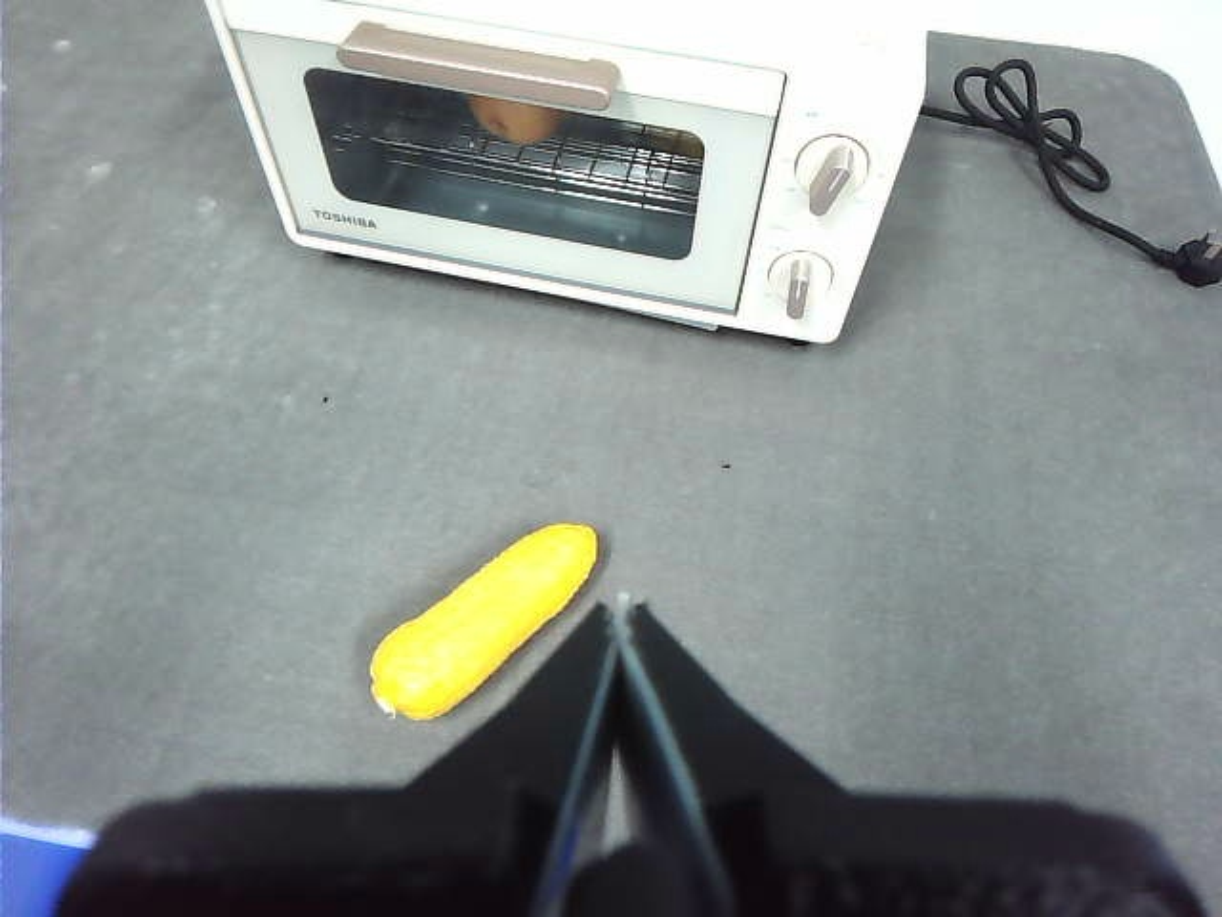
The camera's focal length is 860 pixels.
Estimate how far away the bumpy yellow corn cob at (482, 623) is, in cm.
41.7
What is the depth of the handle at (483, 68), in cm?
41.0
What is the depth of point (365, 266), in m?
0.593
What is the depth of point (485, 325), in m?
0.569
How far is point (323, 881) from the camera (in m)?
0.052
